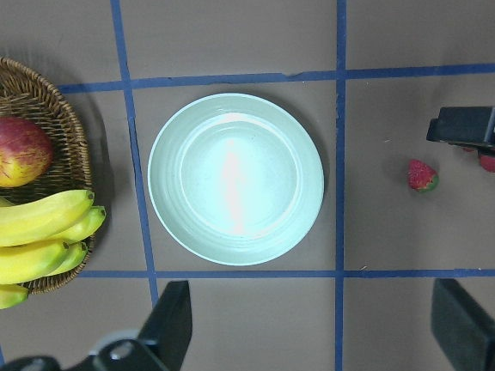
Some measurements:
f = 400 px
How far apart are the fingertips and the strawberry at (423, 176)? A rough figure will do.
12 inches
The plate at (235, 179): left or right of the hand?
left
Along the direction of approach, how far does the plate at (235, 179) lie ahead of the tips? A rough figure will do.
12 inches
